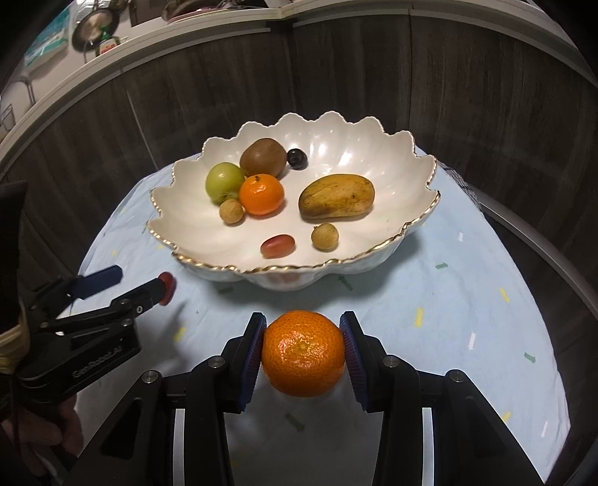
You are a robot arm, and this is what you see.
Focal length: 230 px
Prompt: Were the photo printed and hung upside down on a wall, which of the dark cherry seen at (x=295, y=156) or the large orange seen at (x=304, y=346) would be seen nearer the floor?
a) the dark cherry
b) the large orange
Response: a) the dark cherry

Prompt: Would a camera move just long enough to touch the large orange seen at (x=304, y=346) be too short to touch the dark cherry seen at (x=295, y=156)?
a) yes
b) no
Response: a) yes

Prompt: Would the lens need a shorter focus distance for the large orange seen at (x=304, y=346) than for the tangerine seen at (x=260, y=193)?
a) no
b) yes
Response: b) yes

